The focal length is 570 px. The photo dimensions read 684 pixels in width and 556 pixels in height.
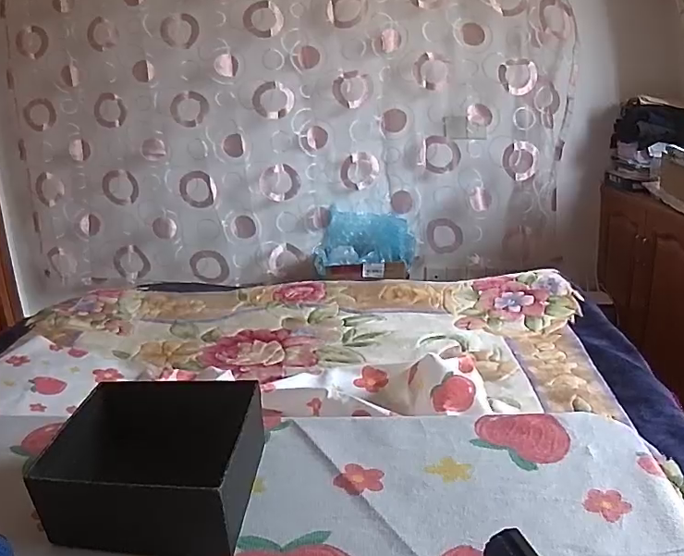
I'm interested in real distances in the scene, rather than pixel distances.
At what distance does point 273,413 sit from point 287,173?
1.39 meters

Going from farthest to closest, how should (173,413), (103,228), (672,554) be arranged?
(103,228)
(173,413)
(672,554)

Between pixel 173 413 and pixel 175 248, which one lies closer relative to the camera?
pixel 173 413

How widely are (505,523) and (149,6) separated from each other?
7.147 ft

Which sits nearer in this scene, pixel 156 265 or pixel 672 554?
pixel 672 554

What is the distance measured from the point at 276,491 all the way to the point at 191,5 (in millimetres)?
2051

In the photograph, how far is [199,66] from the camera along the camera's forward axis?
202.1 cm

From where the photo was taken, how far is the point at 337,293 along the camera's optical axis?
59.11 inches

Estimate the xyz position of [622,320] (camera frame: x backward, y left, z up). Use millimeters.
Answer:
(-2006, -1086, -119)

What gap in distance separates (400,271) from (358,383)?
3.418ft

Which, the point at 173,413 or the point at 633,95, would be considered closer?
the point at 173,413

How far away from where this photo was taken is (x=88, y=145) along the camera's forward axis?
6.849 ft

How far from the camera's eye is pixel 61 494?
286mm

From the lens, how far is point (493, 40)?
1983 mm

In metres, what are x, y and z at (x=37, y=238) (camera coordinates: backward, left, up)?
(-2.187, 1.280, 0.209)

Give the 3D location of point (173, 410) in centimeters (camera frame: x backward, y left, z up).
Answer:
(-40.1, 12.5, -9.7)

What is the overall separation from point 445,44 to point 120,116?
1263 mm

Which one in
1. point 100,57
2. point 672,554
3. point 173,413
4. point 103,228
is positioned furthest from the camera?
point 103,228

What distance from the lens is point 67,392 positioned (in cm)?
100.6

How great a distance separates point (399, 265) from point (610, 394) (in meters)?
1.15

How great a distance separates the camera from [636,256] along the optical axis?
1901 mm

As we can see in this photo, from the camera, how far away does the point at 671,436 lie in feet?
2.81

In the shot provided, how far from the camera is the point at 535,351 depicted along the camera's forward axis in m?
1.19
